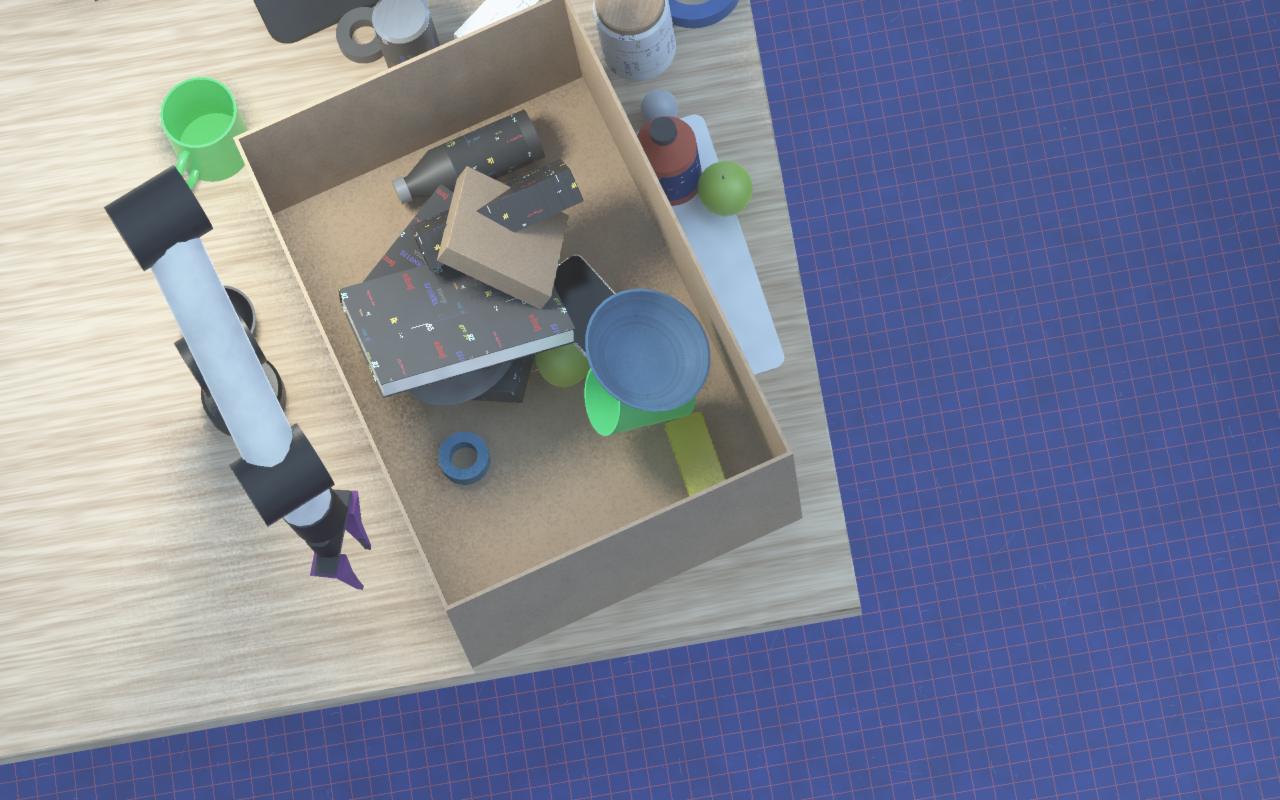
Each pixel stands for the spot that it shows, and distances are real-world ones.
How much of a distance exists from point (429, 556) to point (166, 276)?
0.759m

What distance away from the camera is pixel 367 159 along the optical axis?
443.9cm

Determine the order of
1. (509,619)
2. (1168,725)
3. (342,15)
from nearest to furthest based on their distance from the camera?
(509,619), (342,15), (1168,725)

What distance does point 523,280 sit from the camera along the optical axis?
4.225m

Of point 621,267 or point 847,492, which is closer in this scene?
point 621,267

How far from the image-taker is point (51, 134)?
14.840ft

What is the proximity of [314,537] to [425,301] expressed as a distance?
1.666 ft

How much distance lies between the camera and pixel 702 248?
440.5 centimetres

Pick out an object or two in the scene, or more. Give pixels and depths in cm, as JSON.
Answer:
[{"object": "box", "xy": [499, 247], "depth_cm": 423.5}, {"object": "bowl", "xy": [647, 350], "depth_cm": 423.2}]

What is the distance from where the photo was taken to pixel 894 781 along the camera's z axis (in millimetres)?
5022

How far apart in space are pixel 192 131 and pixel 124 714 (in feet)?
2.291

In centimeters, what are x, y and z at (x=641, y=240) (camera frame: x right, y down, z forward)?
(0.2, -18.1, 441.1)

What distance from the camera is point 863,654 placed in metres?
5.083

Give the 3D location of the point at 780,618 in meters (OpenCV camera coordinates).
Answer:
(0.154, 0.239, 4.250)

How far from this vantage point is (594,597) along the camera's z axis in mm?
4223

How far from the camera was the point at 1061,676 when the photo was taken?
16.570 feet

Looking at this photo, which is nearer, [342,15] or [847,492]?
[342,15]

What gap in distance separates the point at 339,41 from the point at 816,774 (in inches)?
46.97
